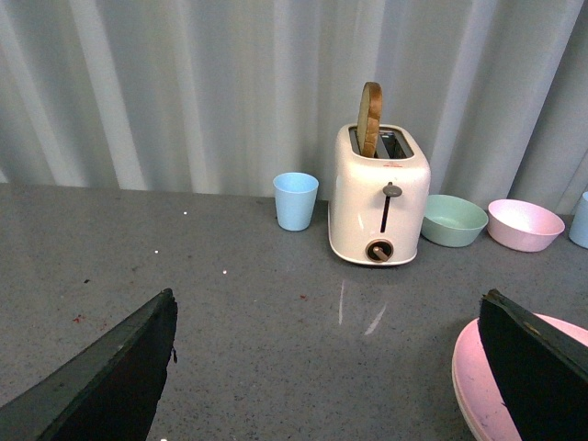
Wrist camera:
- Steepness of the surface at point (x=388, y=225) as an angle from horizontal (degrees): 89 degrees
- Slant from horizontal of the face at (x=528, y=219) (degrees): 50 degrees
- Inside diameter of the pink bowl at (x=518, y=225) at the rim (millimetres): 104 mm
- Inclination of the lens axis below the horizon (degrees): 31 degrees
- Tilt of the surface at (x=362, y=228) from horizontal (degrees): 89 degrees
